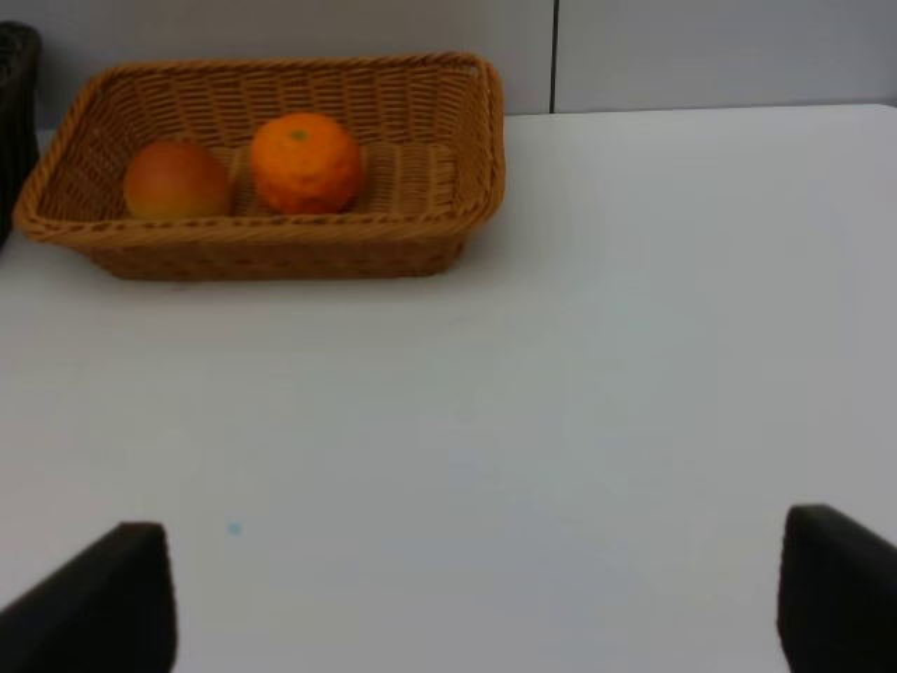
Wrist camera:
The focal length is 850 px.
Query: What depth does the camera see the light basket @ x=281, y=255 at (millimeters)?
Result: approx. 534 mm
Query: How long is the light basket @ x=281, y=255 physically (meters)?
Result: approx. 0.305 m
